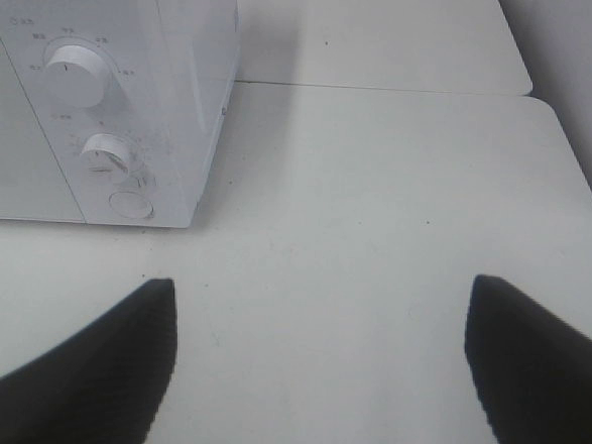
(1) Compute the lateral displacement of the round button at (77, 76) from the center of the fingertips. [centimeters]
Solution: left by 14.7cm
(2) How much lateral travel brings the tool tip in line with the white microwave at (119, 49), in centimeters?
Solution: left by 12.3cm
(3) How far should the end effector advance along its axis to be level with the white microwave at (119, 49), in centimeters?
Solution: about 23.0cm
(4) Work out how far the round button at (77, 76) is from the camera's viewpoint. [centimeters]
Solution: about 31.5cm
